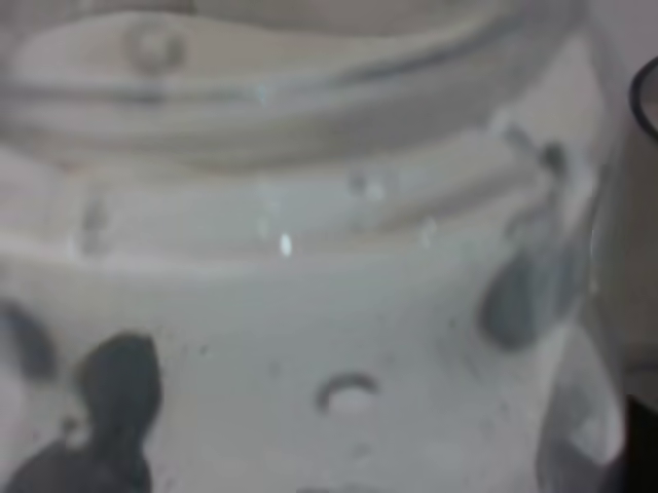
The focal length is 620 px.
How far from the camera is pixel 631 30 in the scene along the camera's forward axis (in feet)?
1.03

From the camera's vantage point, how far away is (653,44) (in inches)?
12.21
